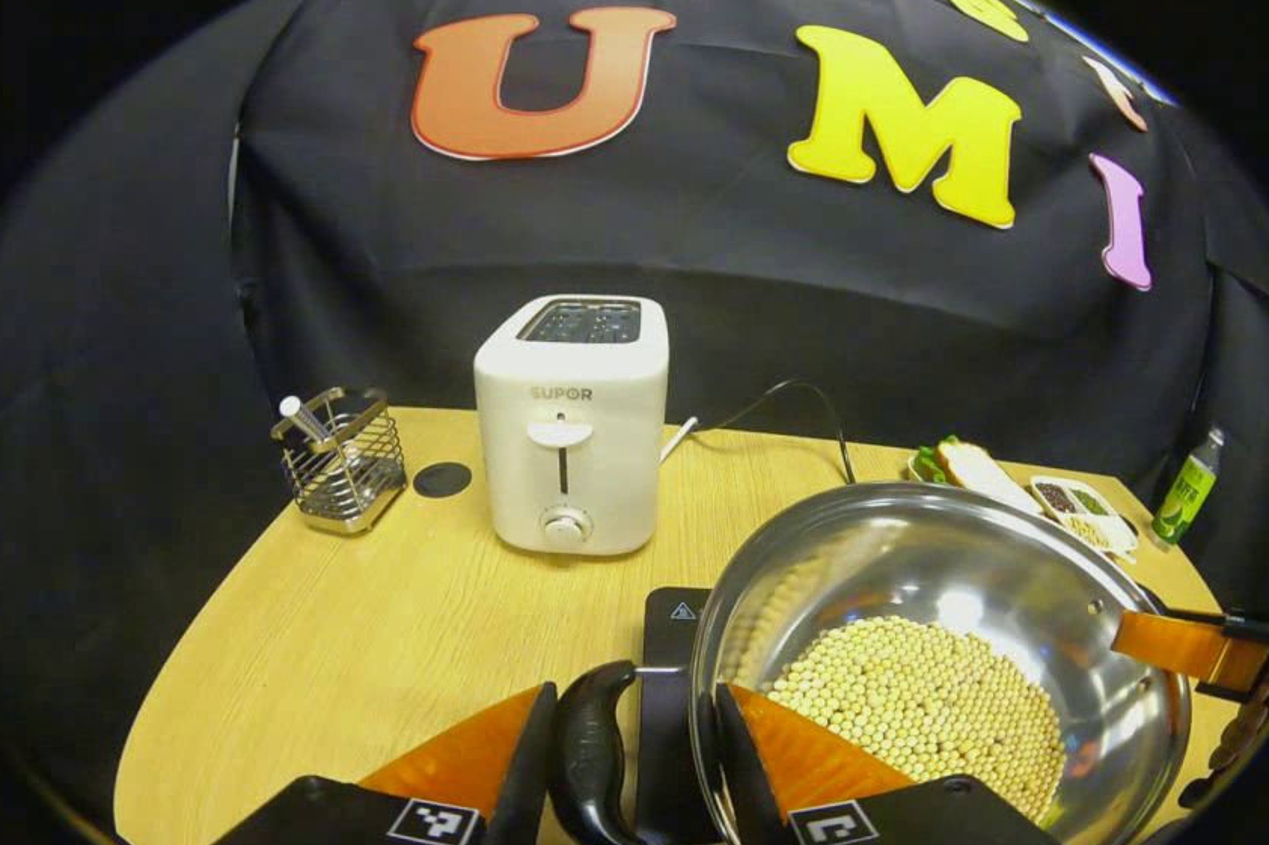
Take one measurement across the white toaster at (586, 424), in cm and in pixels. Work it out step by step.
Actual span ≈ 11.0 cm
Edge pixels: (480, 417), (661, 429)
Span in the image = sqrt((661 - 480)^2 + (429 - 417)^2) = 181 px
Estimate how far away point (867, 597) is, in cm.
22.8
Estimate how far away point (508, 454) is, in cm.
28.7
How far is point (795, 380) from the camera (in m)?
0.555
